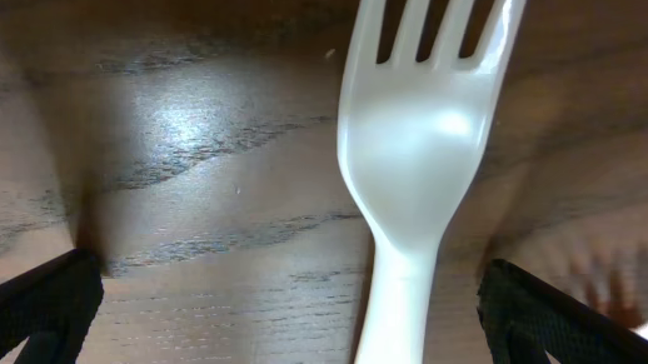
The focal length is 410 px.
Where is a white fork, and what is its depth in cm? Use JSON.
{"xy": [417, 105], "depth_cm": 6.9}
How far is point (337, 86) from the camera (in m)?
0.068
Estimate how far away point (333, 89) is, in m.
0.068
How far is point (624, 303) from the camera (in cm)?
10.3
